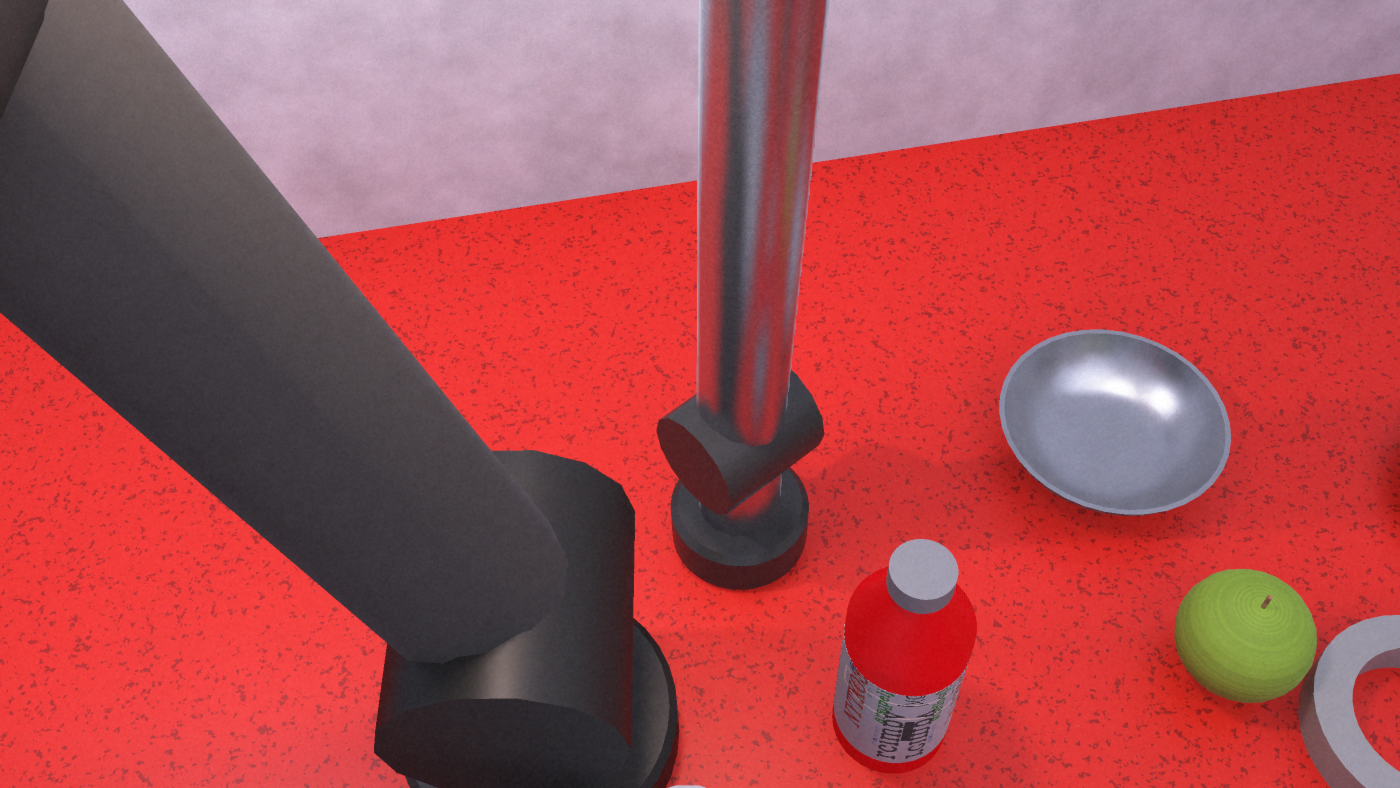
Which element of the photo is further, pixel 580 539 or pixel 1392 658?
pixel 1392 658

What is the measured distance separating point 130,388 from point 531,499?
0.719 ft

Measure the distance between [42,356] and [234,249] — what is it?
570 mm

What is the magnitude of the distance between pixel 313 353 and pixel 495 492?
0.120 meters

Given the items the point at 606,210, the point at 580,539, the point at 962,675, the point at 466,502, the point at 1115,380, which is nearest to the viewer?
the point at 466,502

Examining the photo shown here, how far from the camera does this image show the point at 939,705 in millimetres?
637

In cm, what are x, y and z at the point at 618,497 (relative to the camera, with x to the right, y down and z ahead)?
(-3.7, 4.8, 62.0)

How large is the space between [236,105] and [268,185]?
1.508 ft

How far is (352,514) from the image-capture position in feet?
1.509

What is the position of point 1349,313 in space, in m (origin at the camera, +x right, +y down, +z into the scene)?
(0.420, -0.052, 0.874)

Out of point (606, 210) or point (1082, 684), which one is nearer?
point (1082, 684)

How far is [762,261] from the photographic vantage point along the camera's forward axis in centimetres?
55.6

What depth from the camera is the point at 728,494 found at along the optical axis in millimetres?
673

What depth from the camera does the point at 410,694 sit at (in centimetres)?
54.4

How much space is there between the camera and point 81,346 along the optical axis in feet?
1.243

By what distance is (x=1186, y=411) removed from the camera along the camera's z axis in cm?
81.1

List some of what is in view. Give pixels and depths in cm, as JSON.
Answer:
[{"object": "bowl", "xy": [1114, 422], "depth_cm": 82.2}]

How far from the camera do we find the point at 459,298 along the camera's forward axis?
0.897 m
